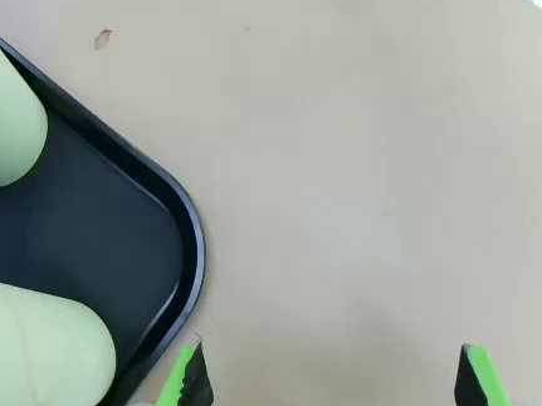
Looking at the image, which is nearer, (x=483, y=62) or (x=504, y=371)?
(x=504, y=371)

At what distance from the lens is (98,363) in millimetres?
205

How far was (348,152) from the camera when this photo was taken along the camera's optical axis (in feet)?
0.870

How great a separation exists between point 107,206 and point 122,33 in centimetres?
11.9

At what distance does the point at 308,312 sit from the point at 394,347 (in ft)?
0.175

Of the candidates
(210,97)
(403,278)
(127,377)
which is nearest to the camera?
(127,377)

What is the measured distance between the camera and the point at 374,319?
244 millimetres

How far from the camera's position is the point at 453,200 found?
0.854 ft

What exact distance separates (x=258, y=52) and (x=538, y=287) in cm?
23.4

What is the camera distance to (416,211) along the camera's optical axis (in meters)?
0.258

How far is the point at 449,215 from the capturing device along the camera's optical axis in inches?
10.17

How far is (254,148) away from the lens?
264 mm

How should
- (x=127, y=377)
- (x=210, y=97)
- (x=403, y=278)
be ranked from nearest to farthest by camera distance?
(x=127, y=377) < (x=403, y=278) < (x=210, y=97)

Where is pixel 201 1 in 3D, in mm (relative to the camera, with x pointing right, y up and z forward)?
(-49, 136, 286)

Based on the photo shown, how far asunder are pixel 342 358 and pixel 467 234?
106mm

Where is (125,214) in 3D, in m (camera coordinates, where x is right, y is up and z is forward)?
(-0.082, -0.006, 0.248)

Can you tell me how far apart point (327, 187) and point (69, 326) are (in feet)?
0.516

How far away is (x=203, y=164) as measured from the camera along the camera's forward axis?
0.262m

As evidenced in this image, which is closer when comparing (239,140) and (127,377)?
(127,377)

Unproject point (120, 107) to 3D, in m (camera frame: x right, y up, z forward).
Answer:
(-0.094, 0.060, 0.269)

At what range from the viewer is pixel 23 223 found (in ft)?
0.813

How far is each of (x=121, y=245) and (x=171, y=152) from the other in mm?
61

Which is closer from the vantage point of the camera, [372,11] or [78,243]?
[78,243]
